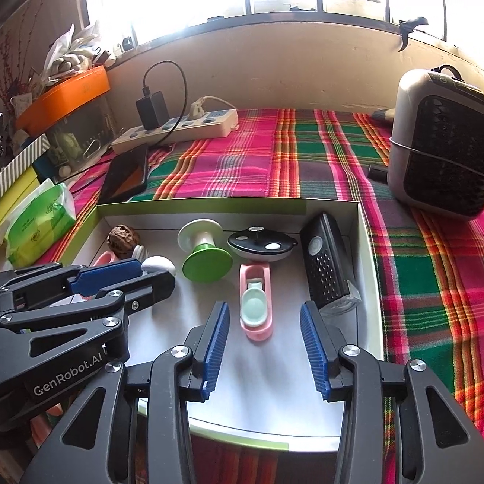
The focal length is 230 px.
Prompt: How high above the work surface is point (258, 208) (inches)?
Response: 1.0

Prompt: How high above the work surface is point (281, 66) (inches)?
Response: 3.6

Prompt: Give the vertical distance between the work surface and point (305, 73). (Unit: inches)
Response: 2.9

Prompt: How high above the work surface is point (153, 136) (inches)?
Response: 0.8

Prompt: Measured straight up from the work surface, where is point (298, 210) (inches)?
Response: 1.0

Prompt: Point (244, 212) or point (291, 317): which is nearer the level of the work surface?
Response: point (291, 317)

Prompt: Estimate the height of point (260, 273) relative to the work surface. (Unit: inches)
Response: 0.7

